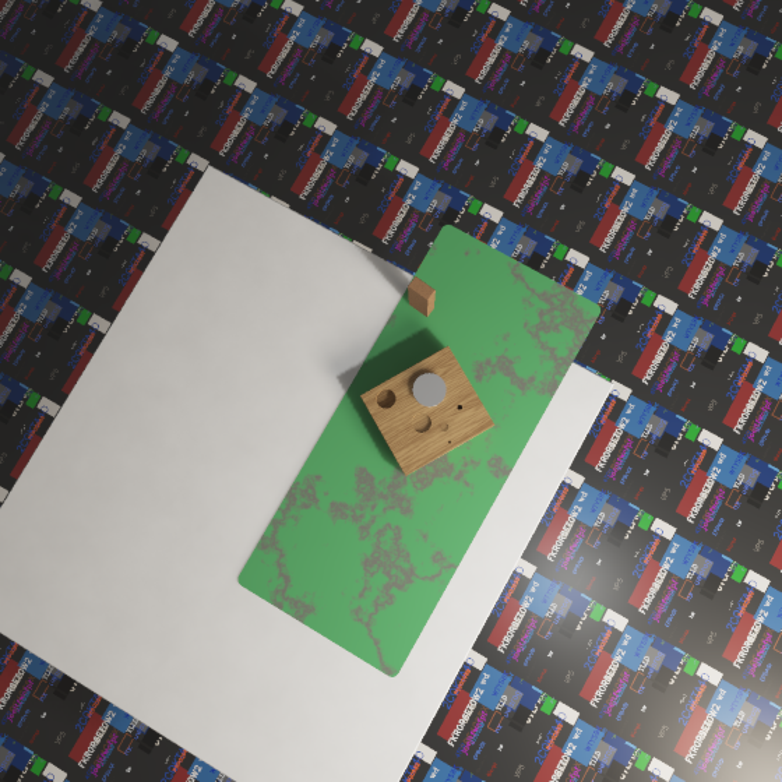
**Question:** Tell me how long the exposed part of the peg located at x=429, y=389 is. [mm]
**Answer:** 8

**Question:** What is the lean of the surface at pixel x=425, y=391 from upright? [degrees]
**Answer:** 90

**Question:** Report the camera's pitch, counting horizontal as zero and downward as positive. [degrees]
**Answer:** 83

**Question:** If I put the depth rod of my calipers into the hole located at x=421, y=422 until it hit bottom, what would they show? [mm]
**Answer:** 5

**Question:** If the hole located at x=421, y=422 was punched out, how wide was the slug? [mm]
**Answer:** 27

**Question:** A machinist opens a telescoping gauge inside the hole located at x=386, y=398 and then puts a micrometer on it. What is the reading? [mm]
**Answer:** 28

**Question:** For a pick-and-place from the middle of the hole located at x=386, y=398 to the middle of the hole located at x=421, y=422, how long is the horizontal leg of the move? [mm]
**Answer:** 60

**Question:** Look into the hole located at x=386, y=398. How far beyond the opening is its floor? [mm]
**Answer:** 12

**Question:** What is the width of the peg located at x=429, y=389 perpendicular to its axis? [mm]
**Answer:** 47

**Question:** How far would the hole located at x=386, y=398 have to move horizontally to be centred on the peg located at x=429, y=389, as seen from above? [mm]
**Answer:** 62

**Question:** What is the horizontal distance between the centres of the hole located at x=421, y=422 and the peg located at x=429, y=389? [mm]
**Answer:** 47

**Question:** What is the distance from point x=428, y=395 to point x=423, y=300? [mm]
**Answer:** 132

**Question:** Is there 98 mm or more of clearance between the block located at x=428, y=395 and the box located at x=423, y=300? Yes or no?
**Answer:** No.

